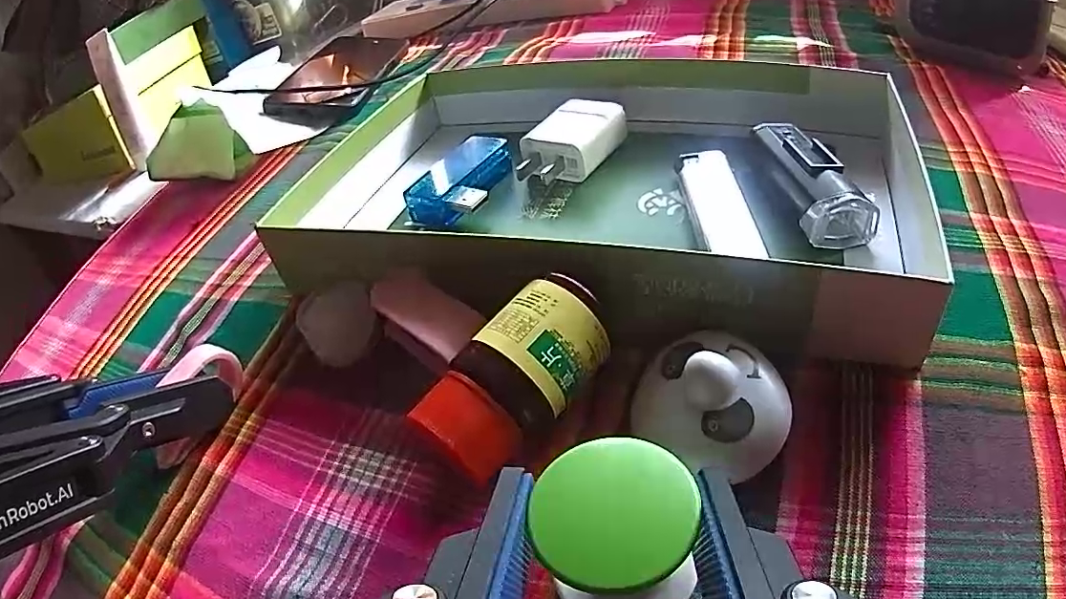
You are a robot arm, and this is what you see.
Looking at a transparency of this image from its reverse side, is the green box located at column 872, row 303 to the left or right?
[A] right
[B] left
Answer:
B
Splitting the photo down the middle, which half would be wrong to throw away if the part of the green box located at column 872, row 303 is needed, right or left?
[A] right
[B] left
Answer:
A
